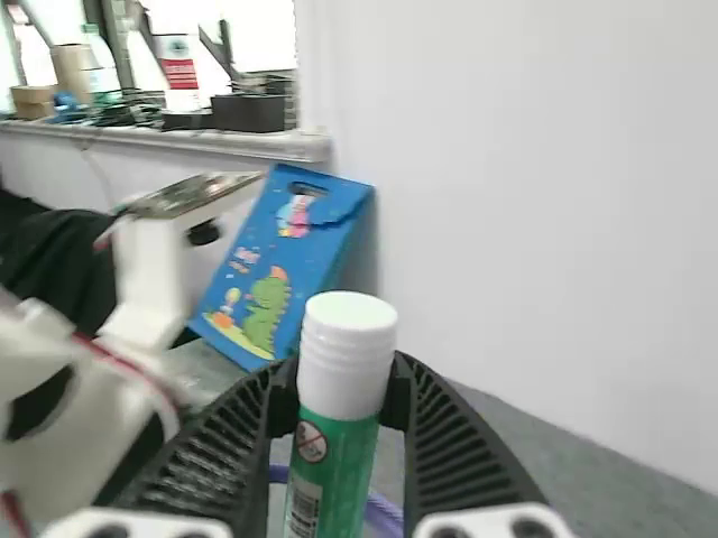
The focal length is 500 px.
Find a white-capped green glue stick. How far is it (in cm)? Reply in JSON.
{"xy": [336, 416], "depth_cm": 11.5}
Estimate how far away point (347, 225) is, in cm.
61.1
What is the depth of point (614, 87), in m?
0.419
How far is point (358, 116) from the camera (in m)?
0.615
